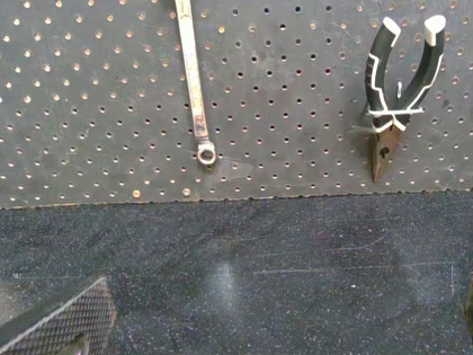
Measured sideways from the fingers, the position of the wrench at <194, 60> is 89 mm to the left.
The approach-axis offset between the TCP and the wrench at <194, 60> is 244 mm.
